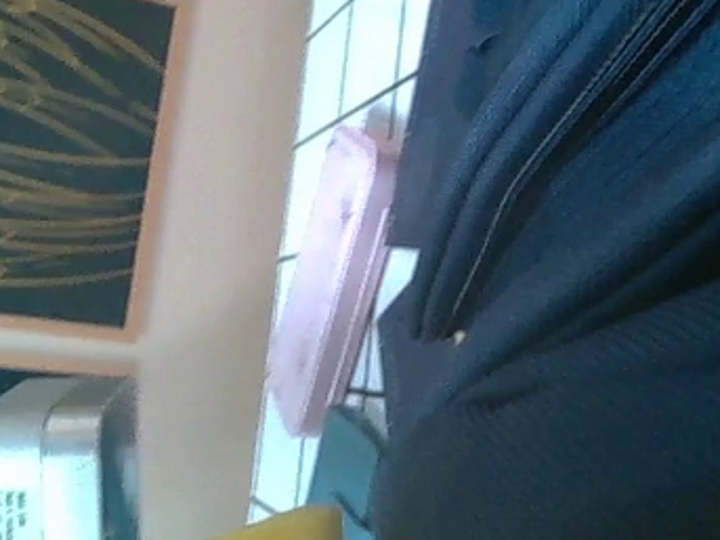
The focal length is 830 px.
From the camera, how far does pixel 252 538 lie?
0.270 ft

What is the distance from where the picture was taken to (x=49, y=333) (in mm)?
713

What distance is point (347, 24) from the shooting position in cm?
64.6

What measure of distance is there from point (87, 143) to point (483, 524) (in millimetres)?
725

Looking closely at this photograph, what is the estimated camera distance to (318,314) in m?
0.531

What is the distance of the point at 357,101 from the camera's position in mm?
601

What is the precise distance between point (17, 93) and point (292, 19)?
0.266m

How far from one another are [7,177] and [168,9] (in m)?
0.214

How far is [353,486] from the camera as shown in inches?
18.63

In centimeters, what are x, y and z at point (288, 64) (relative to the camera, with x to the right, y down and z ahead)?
(-6.9, -20.1, 80.3)

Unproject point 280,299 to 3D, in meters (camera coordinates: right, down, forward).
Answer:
(-0.066, 0.024, 0.699)

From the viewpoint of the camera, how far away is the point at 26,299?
0.709m

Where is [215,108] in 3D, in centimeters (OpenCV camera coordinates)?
(-13.6, -15.2, 77.9)

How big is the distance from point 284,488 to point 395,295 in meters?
0.214

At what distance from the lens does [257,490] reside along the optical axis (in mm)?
683

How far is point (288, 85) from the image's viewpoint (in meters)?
0.797

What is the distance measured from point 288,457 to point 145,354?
18.8 cm
